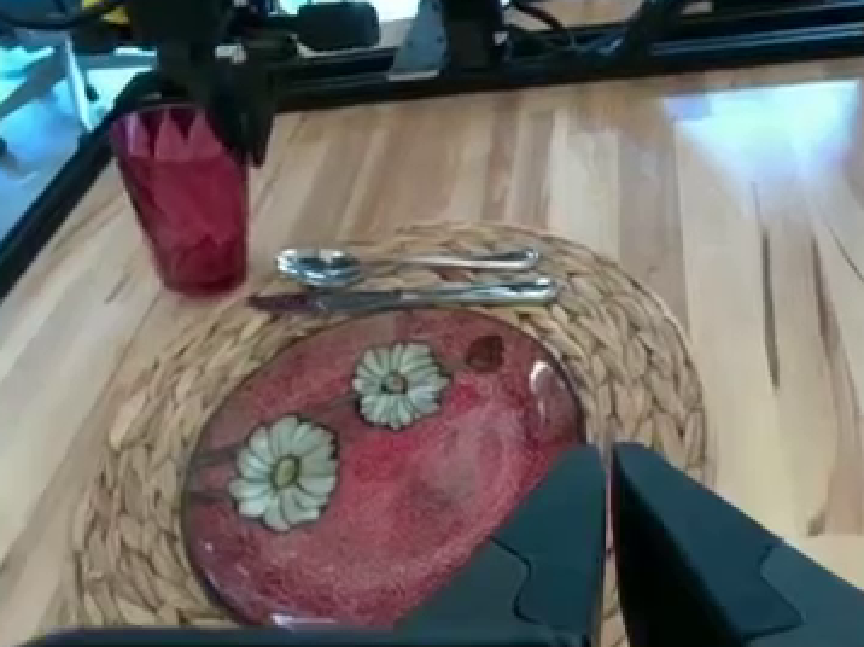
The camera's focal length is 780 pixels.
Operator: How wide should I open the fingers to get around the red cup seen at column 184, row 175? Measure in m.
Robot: 0.080 m.
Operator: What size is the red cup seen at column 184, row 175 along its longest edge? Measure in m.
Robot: 0.135 m.
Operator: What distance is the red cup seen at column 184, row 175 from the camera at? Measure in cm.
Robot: 53.0 cm.
